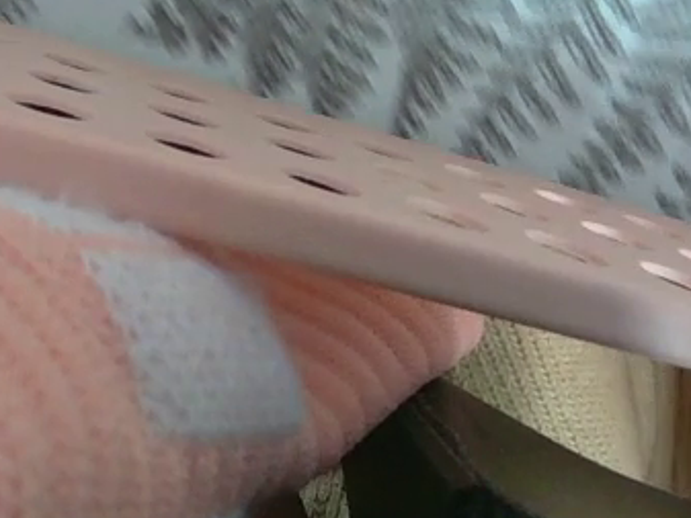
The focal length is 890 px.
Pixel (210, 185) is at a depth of eight centimetres.
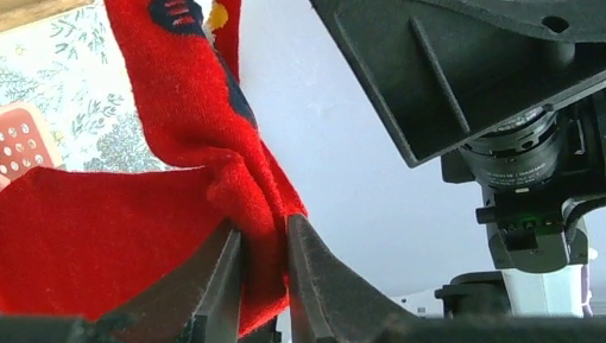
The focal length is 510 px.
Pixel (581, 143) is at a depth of twenty-seven centimetres.
